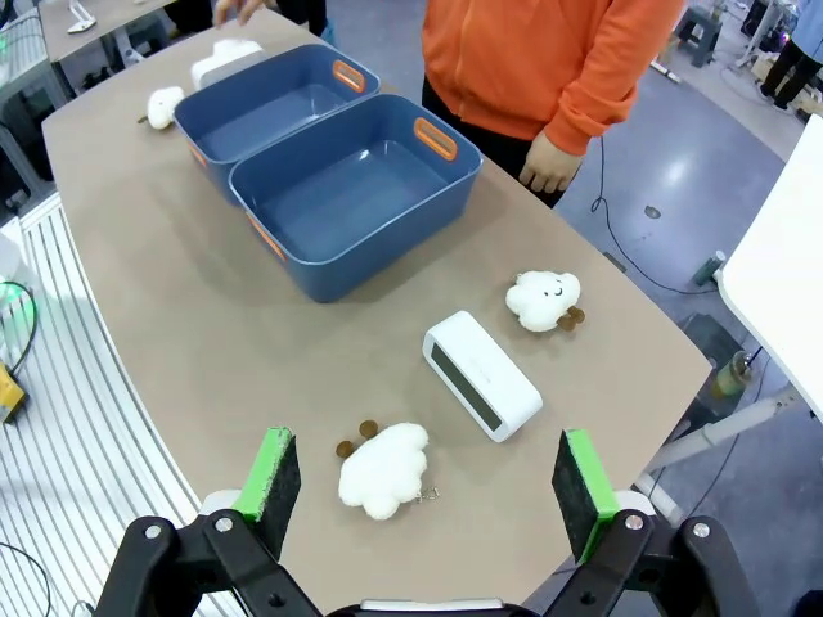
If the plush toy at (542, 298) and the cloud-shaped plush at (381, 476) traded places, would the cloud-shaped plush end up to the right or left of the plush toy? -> right
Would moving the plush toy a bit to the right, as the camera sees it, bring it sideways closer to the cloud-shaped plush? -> no
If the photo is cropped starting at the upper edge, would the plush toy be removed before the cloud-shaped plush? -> yes
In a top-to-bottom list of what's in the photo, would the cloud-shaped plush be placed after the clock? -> yes
